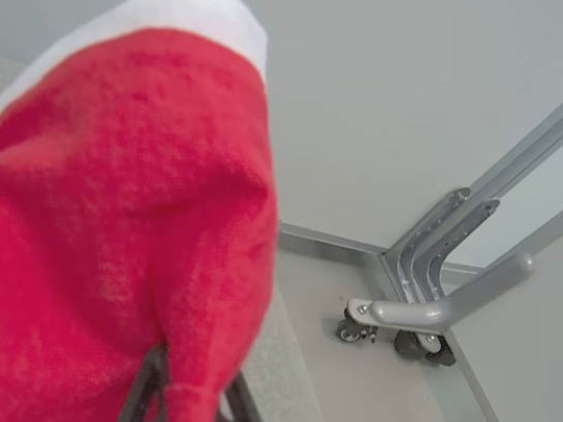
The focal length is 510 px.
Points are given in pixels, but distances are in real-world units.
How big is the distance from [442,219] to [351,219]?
144mm

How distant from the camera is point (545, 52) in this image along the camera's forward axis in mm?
725

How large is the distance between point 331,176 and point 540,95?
278 millimetres

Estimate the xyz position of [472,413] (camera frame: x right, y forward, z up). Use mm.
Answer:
(328, 912, -349)

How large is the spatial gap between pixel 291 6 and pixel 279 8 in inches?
0.48

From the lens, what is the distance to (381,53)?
26.26 inches

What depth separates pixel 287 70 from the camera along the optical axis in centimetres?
65.2

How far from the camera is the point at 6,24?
0.517 m

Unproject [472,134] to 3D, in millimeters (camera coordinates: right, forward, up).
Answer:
(255, 798, 98)

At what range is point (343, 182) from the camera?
0.804 metres

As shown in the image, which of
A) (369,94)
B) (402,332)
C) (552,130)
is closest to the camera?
(369,94)

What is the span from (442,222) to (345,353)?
0.855ft

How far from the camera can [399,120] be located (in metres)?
0.745

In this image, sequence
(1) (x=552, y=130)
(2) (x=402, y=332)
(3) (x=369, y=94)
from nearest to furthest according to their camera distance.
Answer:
1. (3) (x=369, y=94)
2. (1) (x=552, y=130)
3. (2) (x=402, y=332)

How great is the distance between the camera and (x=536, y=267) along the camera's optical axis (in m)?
0.787

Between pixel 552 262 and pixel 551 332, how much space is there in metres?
0.096

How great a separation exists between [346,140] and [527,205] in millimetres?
333

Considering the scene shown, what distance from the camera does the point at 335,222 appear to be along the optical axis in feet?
2.852

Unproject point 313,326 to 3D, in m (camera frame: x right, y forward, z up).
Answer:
(0.051, 0.843, -0.187)

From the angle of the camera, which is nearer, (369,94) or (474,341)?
(369,94)

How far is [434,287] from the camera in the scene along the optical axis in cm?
96.8
